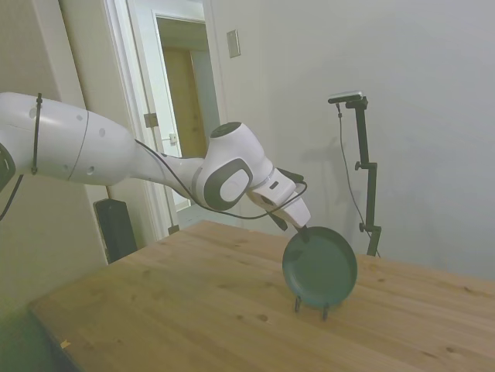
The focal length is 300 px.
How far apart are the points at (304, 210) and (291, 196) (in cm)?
4.1
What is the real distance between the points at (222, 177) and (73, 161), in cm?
24.1
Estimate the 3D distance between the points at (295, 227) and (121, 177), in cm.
39.5
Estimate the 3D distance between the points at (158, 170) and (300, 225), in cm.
31.2
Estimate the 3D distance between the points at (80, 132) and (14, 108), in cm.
7.5
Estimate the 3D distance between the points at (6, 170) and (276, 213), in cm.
50.2
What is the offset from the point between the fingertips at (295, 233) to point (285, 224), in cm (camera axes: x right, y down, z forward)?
-2.5, -2.0, 2.8
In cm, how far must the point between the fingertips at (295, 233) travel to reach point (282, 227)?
4.2
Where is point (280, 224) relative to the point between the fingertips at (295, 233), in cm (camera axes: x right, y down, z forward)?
-3.8, -2.2, 1.9
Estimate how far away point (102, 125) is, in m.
0.436
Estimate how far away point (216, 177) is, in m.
0.559
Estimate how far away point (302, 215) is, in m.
0.637
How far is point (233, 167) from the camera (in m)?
0.571
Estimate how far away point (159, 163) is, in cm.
60.8
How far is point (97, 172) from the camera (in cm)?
43.6
